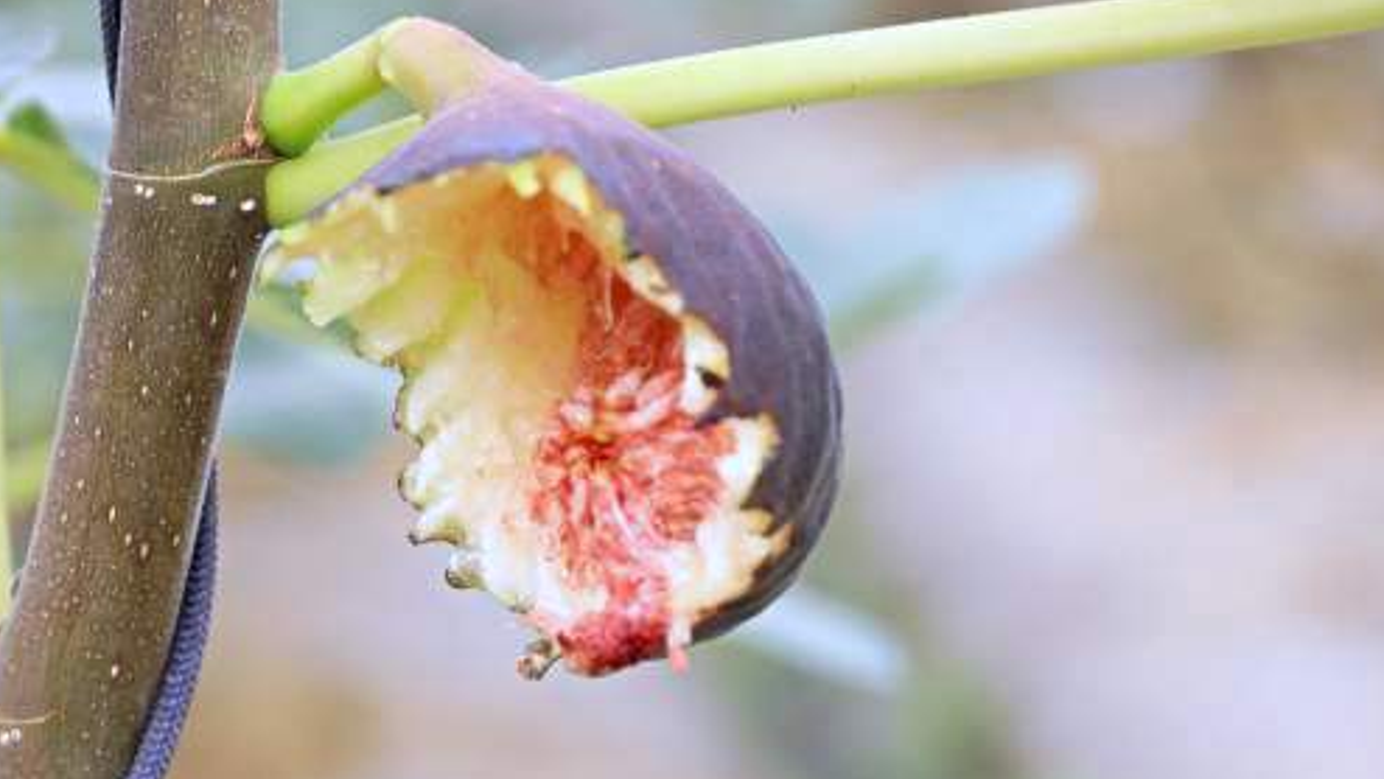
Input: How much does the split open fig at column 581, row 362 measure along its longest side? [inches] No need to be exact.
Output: Roughly 2 in
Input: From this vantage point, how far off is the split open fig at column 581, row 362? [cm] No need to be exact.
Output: Roughly 35 cm
